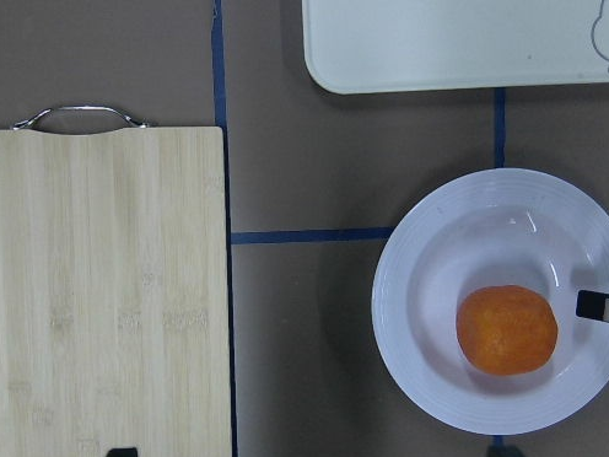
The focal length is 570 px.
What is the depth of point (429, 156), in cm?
49.2
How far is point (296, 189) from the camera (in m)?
0.491
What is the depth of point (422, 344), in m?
0.485
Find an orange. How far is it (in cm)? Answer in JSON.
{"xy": [507, 326], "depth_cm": 43.6}
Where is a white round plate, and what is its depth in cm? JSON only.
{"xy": [504, 225], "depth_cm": 48.1}
